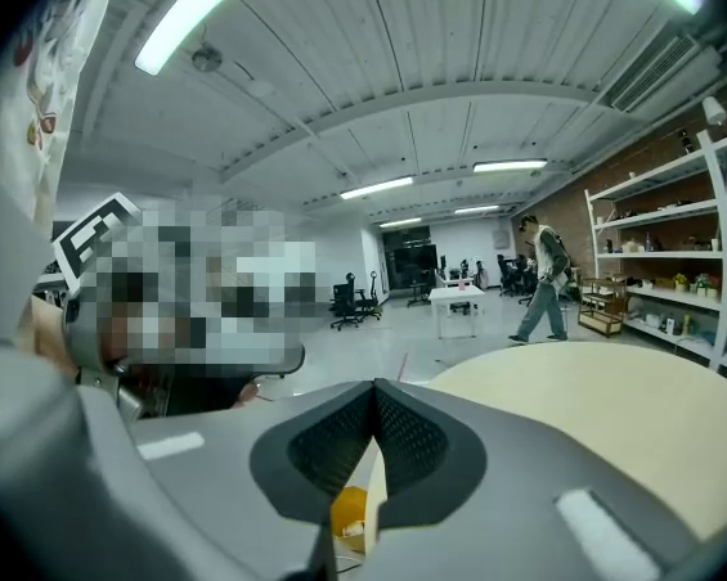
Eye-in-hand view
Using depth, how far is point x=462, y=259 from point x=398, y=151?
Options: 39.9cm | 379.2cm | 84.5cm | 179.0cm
379.2cm

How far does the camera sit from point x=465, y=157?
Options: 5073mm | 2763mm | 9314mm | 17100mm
2763mm

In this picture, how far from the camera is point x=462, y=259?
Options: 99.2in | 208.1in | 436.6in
208.1in

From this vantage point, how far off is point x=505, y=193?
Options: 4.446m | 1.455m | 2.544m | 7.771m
4.446m

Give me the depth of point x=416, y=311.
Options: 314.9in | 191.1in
191.1in

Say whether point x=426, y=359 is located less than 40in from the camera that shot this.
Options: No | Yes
No

